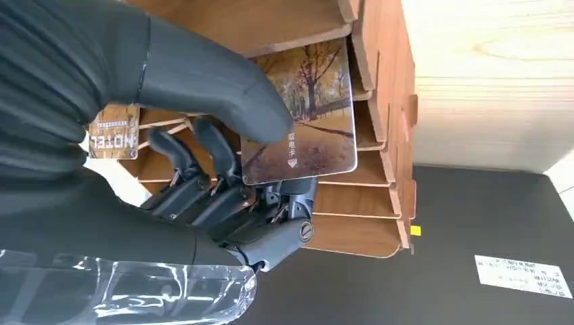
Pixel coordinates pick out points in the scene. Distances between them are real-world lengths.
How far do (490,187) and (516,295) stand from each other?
0.418ft

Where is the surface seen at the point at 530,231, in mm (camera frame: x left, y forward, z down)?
(-239, 285, 66)

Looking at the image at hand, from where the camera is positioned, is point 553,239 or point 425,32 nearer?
point 425,32

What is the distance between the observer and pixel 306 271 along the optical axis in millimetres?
297

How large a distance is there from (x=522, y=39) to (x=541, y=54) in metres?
0.021

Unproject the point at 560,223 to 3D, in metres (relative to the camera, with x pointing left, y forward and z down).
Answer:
(-0.271, 0.287, 0.058)

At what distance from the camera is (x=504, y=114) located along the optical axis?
25.4 cm

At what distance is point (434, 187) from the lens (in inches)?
13.58

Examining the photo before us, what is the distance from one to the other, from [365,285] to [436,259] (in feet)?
0.245

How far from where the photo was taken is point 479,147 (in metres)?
0.311

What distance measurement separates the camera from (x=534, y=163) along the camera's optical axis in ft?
1.052

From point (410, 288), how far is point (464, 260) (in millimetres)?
60

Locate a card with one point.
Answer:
(308,118)

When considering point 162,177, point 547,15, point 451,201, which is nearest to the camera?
point 547,15

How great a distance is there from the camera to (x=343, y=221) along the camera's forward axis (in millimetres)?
230

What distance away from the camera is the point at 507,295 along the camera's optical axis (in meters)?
0.248

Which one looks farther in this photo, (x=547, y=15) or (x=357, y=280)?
(x=357, y=280)

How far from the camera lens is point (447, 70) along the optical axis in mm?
219
